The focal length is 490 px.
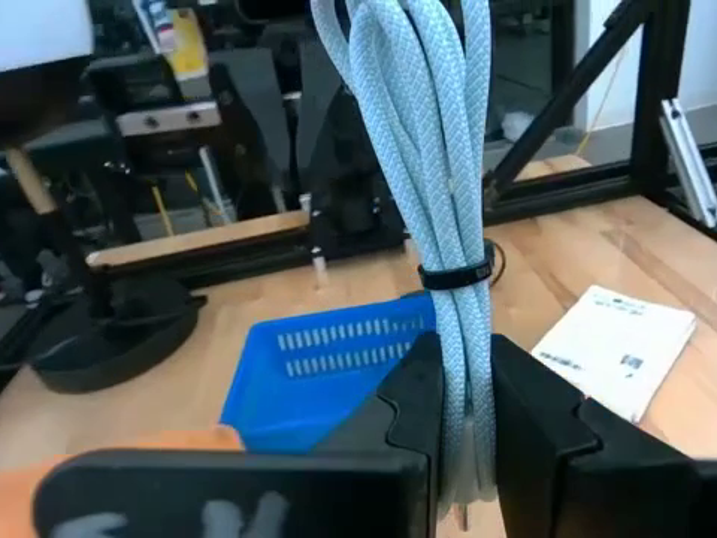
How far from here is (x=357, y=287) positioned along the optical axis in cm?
52.0

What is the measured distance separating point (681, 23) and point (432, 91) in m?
0.564

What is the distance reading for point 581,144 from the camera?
296.4 centimetres

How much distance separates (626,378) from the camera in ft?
1.036

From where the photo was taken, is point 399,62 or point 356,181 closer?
point 399,62

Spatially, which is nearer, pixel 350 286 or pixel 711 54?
pixel 350 286

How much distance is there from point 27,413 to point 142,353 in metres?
0.103

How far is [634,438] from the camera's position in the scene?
5.8 cm

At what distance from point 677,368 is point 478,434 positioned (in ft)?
1.081

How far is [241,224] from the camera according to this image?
71.5 cm

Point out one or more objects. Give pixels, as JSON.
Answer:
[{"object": "black tie", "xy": [456, 275]}]

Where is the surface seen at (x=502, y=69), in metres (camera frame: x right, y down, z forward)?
(1.102, -1.524, 3.606)

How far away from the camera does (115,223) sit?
7.113 ft

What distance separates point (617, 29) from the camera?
47.8cm

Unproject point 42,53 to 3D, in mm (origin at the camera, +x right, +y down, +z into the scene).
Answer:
(-224, -154, 366)

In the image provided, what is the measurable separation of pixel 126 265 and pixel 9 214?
227.1 centimetres

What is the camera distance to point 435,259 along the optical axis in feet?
0.267

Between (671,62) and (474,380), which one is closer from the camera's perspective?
(474,380)
